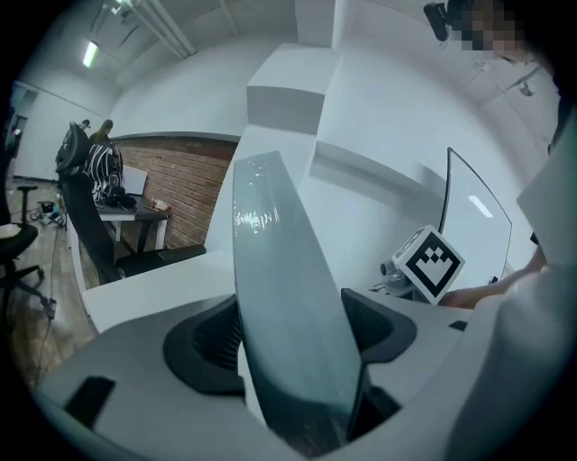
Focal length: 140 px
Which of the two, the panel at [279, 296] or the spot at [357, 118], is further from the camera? The spot at [357, 118] is further away.
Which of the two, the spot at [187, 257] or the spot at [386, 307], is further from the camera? The spot at [187, 257] is further away.
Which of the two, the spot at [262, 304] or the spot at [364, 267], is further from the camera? The spot at [364, 267] is further away.
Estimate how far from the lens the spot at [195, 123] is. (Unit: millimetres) About 764 millimeters.
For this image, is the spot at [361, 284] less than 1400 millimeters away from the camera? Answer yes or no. yes
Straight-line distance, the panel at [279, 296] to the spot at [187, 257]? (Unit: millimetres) Roughly 640 millimeters.
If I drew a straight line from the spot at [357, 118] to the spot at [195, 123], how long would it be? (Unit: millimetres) ~1132 millimeters
